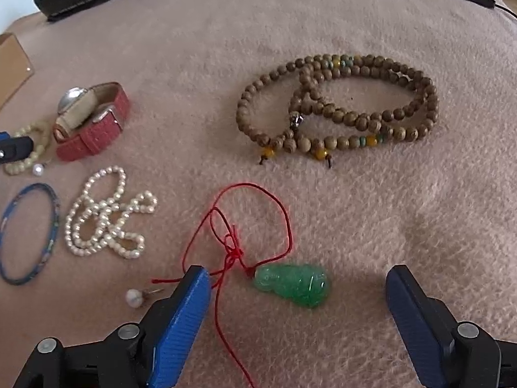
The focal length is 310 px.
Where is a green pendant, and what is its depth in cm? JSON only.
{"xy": [303, 284], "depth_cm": 11.6}
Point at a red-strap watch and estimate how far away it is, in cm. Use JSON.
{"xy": [90, 127], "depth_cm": 14.9}
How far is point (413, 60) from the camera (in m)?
0.192
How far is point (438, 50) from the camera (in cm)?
19.9
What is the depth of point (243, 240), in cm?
12.9
